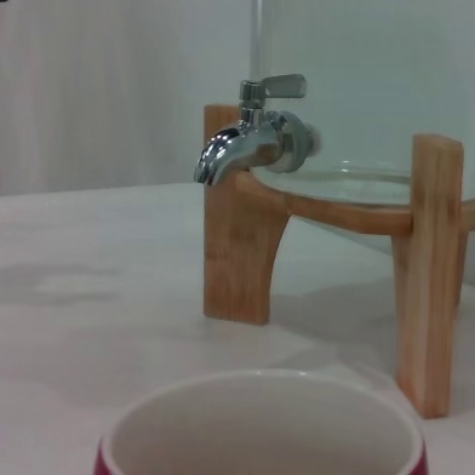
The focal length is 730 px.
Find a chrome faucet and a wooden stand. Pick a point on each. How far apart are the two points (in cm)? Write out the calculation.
Chrome faucet: at (247, 136), depth: about 38.0 cm
Wooden stand: at (429, 257), depth: about 36.5 cm
Difference across the image: about 11.1 cm
Depth difference = 38.0 - 36.5 = 1.5 cm
Distance = sqrt(difference across the image^2 + depth difference^2) = sqrt(11.1^2 + 1.5^2) = 11.2 cm
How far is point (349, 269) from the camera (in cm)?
62.7
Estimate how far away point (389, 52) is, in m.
0.376
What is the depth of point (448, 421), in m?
0.383
